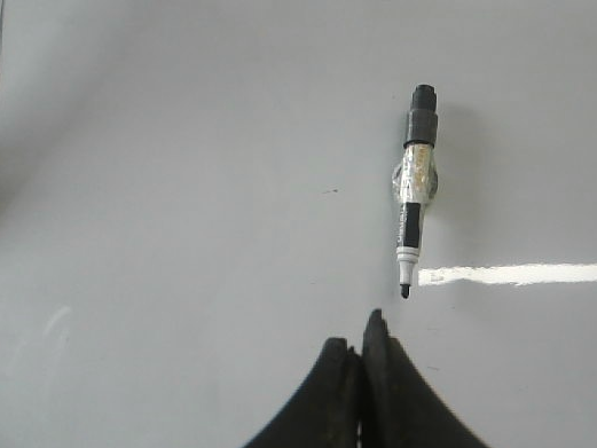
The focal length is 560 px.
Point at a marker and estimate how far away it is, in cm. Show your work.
Position in the image: (415, 189)
Edges: (415, 87), (415, 267)
Apparent size = 267 - 87 = 180 px
Real size: about 11.7 cm
Distance from the camera = focal length * real size / apparent size = 560 * 11.7 / 180 = 36.4 cm
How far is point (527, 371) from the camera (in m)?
0.355
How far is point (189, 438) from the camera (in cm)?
35.6
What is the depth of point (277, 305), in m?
0.364
